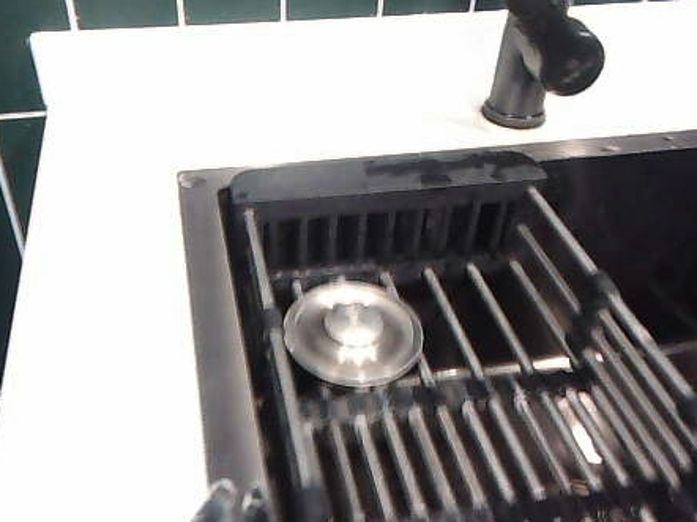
Of the round steel drain cover near (x=354, y=331) and point (x=190, y=130), which sits deeper in the scene?
=> That's point (x=190, y=130).
Of point (x=223, y=101) and the dark slatted rack near (x=484, y=432), which sits deeper in the scene?
=> That's point (x=223, y=101).
Of point (x=607, y=270) and point (x=483, y=324), which sits deeper in the scene?
=> That's point (x=607, y=270).
Of point (x=401, y=41) and point (x=245, y=207), which sits deeper in the scene?
=> That's point (x=401, y=41).
